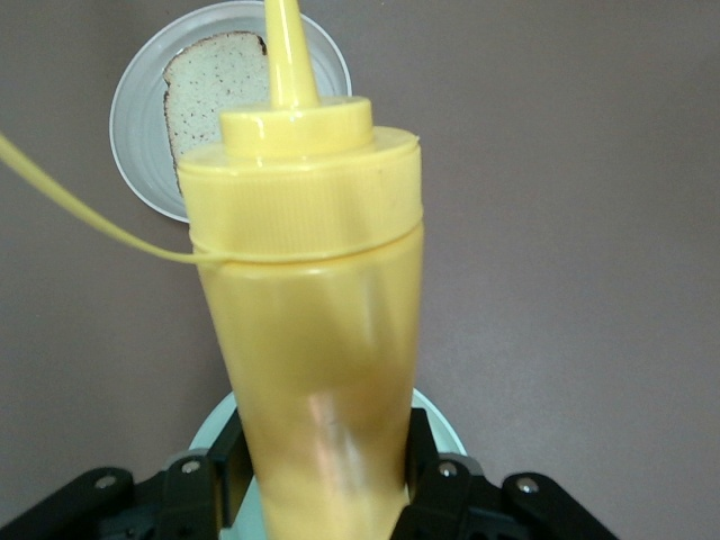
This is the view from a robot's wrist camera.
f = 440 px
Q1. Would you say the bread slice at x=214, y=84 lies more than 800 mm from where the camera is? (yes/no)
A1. No.

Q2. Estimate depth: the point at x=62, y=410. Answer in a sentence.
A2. The camera is 328 mm from the point at x=62, y=410.

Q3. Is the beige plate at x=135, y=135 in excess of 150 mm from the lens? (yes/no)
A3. Yes.

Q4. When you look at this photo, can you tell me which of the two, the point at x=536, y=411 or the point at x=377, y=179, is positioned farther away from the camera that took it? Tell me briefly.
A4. The point at x=536, y=411, by depth.

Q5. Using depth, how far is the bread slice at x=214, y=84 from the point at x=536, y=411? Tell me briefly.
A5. Somewhere around 354 mm.

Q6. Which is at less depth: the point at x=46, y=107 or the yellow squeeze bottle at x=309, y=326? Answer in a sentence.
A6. It's the yellow squeeze bottle at x=309, y=326.

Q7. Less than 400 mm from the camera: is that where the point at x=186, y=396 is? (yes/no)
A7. Yes.

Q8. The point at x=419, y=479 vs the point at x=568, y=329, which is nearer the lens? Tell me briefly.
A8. the point at x=419, y=479

